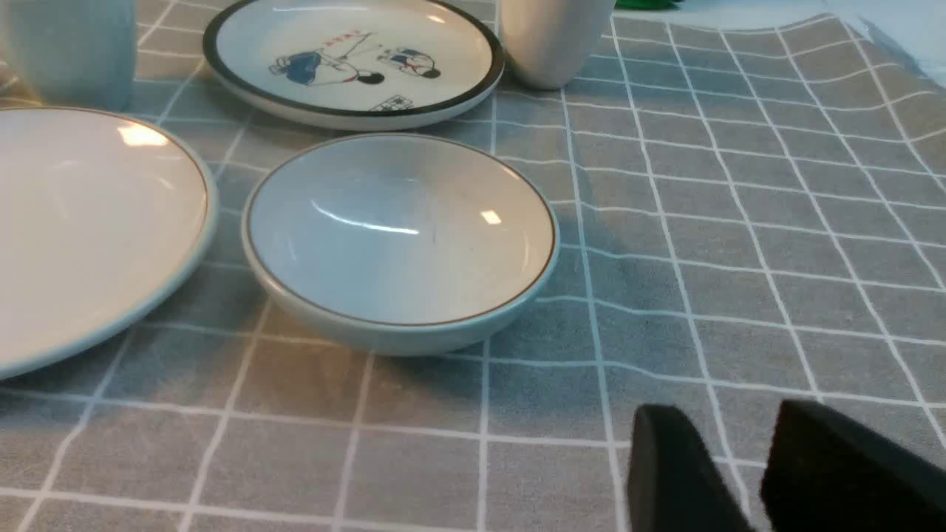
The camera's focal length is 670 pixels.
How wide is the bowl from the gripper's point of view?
approx. 127mm
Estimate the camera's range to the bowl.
approx. 322mm
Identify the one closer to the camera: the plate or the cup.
the plate
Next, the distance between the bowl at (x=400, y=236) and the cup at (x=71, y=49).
approx. 206mm
